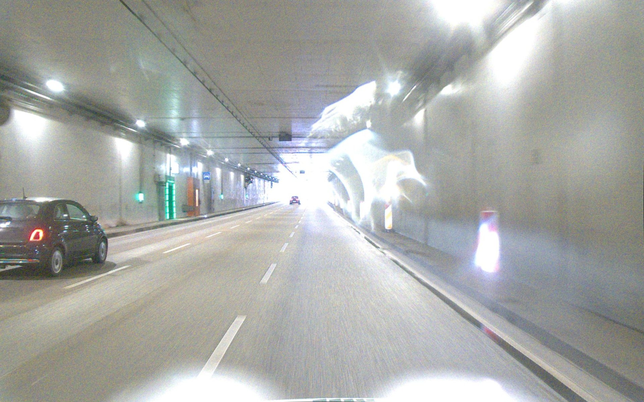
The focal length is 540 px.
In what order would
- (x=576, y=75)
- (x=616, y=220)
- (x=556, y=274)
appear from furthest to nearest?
(x=556, y=274), (x=576, y=75), (x=616, y=220)

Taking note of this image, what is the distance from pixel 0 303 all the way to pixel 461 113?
9956 mm

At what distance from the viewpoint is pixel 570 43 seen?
7.38m

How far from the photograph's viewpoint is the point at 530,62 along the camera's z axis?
8735mm

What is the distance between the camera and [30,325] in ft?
21.6

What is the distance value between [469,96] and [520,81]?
3.01 metres

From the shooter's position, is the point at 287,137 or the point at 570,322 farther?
the point at 287,137

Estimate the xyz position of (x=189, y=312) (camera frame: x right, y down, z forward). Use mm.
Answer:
(-1860, 1477, 7310)

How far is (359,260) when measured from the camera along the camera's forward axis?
13491 mm

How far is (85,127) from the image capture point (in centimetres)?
2132

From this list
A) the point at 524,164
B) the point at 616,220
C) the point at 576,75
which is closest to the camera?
the point at 616,220

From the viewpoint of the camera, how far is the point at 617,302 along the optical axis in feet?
20.6

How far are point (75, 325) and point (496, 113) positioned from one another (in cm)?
801

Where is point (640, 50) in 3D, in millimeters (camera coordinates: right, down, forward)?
(3361, -1512, 5821)

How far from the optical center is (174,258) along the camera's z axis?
13722mm

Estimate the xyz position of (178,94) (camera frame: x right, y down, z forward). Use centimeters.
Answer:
(-542, -358, 1967)

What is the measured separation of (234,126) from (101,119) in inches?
296

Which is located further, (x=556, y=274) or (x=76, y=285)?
(x=76, y=285)

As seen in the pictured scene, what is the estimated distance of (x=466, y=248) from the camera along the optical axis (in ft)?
41.3

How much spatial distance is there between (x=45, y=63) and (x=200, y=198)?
25.7 meters

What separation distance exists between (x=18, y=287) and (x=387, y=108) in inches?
657

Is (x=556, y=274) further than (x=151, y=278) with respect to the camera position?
No

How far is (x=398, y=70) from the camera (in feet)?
53.6
